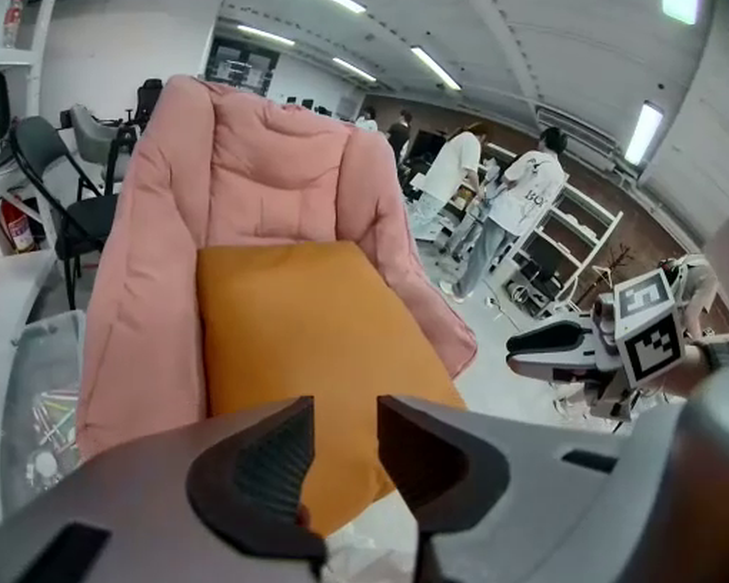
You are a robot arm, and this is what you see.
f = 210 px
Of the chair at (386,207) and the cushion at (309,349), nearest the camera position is the cushion.
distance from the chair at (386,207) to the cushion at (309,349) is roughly 449 mm
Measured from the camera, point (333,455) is 204 mm away.
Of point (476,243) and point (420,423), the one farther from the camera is point (476,243).
